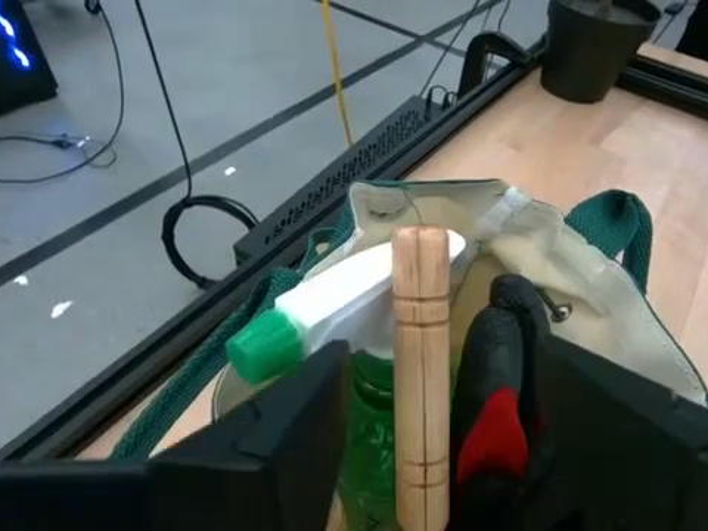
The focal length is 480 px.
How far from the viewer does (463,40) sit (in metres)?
2.688

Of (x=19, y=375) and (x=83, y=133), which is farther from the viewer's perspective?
(x=83, y=133)

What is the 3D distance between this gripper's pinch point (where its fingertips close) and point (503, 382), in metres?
0.052

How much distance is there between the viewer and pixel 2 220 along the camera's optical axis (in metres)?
1.592

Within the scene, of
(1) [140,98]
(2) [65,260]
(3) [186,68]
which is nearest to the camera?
(2) [65,260]

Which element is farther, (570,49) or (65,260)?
(65,260)

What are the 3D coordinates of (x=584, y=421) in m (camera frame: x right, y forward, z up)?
(0.040, 0.079, -0.027)

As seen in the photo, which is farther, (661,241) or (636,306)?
(661,241)

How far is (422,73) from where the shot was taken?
2.407m

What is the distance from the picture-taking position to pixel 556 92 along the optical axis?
1.783ft

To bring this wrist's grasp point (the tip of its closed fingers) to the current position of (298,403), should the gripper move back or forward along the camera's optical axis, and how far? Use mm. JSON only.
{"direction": "back", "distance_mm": 34}

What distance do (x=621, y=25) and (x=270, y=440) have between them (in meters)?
0.548

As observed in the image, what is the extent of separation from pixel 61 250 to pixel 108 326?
359 mm

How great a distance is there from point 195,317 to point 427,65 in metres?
2.458

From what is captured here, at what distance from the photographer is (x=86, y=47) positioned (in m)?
2.391

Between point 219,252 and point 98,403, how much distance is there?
1.283 meters

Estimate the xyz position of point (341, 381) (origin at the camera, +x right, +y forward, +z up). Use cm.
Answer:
(-0.2, 9.1, -2.2)

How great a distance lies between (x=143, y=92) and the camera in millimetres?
2145

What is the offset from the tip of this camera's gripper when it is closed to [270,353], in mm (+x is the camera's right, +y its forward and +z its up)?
(-40, 11, -1)

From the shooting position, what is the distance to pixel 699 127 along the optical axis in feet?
1.688

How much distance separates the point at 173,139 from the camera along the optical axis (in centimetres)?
192.0

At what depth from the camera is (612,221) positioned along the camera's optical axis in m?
0.189

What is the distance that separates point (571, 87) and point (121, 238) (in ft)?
4.646

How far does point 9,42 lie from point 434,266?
2397 millimetres

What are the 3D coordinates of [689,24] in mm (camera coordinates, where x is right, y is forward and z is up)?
(582, 777, 419)

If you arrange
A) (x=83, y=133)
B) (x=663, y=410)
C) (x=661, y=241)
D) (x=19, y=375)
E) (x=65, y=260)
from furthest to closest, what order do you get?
(x=83, y=133)
(x=65, y=260)
(x=19, y=375)
(x=661, y=241)
(x=663, y=410)

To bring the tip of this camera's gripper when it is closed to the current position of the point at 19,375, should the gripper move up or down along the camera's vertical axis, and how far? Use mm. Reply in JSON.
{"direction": "down", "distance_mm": 249}
